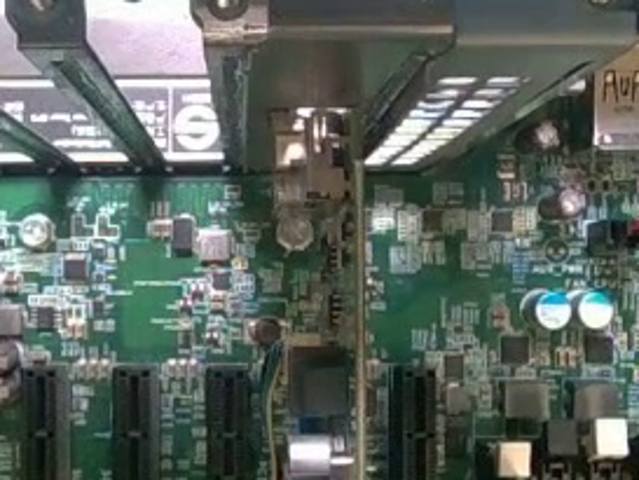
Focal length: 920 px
what is distance of the spot at (443, 352) to the camera
8.3 in.
camera to the spot at (511, 389) distance pls
8.3 in.
Which is nearer to us in this shot, the spot at (455, 80) or the spot at (143, 434)?
The spot at (455, 80).
Who is nearer to the camera, the spot at (120, 326) or the spot at (83, 73)?
The spot at (83, 73).
Distance from the spot at (609, 392) to the spot at (83, 73)?
5.8 in.
